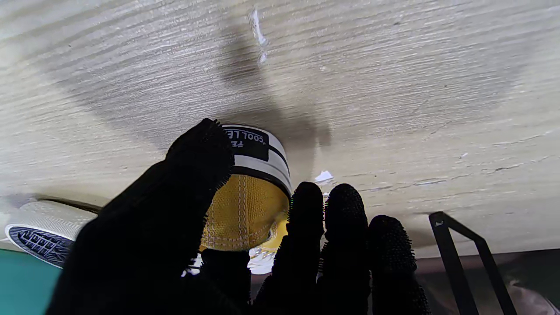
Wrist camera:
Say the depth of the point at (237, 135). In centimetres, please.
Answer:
12.9 centimeters, roughly.
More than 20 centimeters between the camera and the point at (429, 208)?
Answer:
Yes.
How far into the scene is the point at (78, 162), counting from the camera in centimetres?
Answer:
17.4 centimeters from the camera.
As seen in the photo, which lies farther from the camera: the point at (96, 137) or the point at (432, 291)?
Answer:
I'd go with the point at (432, 291).
